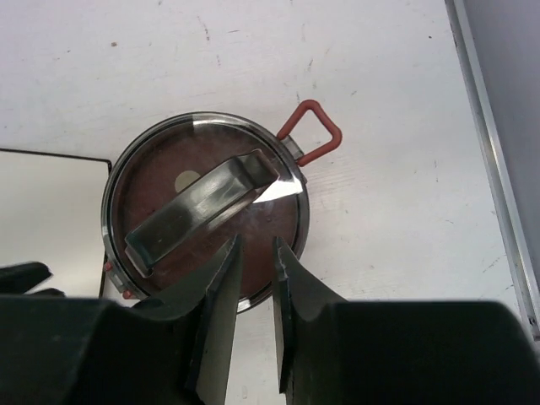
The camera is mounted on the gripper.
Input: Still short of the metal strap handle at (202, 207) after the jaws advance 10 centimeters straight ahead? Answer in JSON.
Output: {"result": false}
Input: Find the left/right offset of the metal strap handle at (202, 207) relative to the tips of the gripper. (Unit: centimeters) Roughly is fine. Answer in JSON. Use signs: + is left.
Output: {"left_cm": 3}
